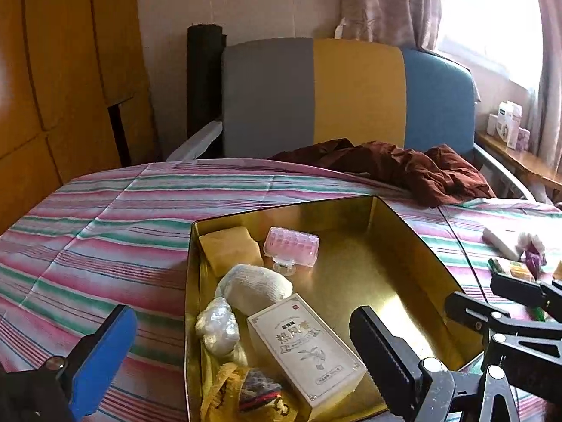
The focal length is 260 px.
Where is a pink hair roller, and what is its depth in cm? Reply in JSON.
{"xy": [291, 249], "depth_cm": 31.4}
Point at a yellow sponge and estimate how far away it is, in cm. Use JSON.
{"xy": [231, 249], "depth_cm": 31.5}
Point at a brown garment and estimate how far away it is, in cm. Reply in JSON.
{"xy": [394, 170], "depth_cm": 43.7}
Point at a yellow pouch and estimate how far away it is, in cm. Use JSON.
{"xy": [244, 403], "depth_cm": 15.2}
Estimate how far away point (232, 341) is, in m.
0.211
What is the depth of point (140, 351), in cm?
24.4
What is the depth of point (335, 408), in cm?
18.0
